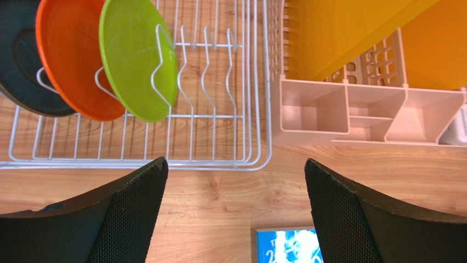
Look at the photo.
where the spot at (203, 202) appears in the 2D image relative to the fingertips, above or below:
below
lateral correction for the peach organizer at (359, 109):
right
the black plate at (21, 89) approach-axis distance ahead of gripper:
11.1 cm
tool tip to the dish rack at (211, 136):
20.2 cm
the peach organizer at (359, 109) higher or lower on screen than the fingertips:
higher
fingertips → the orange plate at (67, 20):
24.2 cm
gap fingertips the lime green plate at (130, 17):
21.6 cm
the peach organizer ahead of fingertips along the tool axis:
18.4 cm
